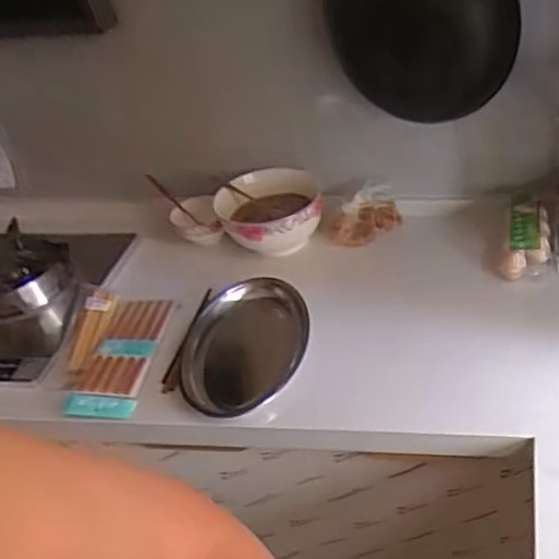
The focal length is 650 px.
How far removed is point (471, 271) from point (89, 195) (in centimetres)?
81.1

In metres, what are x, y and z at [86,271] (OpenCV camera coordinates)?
(-0.386, 0.005, 1.558)

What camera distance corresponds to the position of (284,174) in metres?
1.397

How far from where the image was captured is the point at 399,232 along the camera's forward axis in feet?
4.299

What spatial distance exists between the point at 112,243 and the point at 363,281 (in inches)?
21.93

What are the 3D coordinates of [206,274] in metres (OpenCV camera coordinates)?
(-0.133, 0.003, 1.444)

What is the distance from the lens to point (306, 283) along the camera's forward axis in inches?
51.79

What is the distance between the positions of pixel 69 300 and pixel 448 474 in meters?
0.800

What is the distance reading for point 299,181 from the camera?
1.377 meters

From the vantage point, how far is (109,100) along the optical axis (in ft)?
4.594

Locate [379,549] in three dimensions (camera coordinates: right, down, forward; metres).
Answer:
(0.192, 0.529, 1.199)

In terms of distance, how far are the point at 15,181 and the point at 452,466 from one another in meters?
1.081

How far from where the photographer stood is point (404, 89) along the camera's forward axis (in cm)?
121.1

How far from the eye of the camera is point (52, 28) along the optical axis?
1.358m

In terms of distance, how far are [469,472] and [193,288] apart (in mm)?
723

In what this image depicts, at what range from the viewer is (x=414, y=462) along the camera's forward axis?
3.246ft

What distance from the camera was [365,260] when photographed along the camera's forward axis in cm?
130.2

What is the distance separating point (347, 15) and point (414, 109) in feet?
0.600
